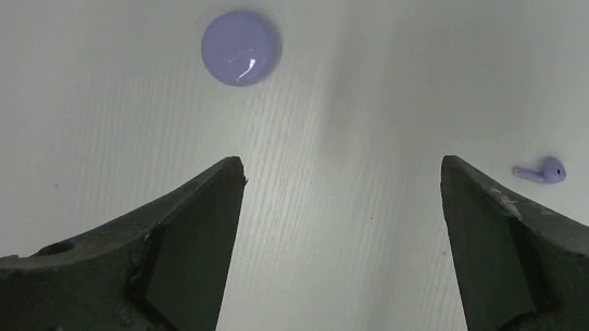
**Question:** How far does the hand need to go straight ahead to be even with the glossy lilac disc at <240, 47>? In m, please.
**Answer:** 0.127

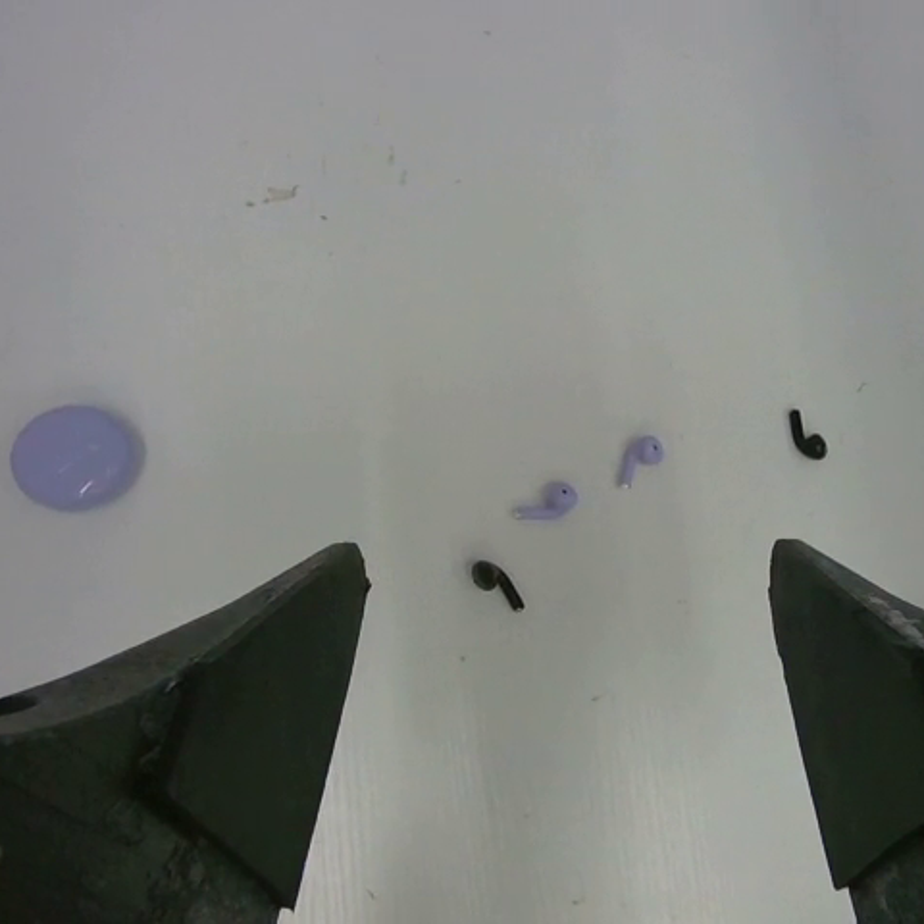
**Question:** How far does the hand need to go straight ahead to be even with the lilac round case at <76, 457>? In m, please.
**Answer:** 0.135

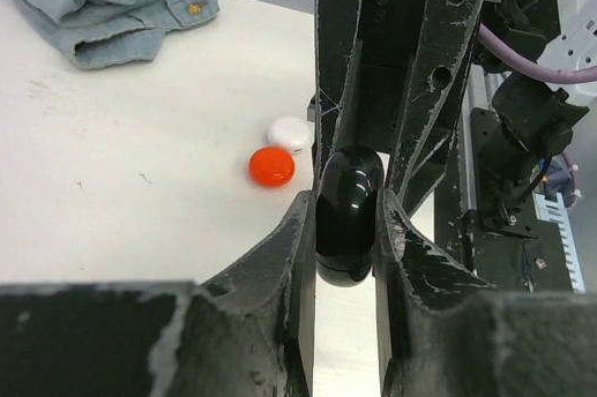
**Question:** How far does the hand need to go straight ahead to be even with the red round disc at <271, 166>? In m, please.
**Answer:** 0.203

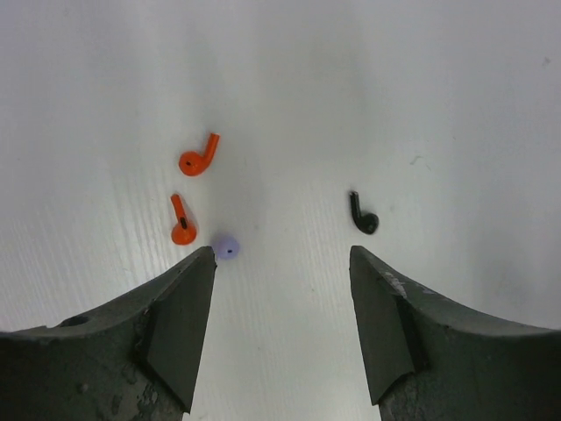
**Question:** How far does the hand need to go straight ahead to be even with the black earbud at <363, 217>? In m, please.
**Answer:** 0.068

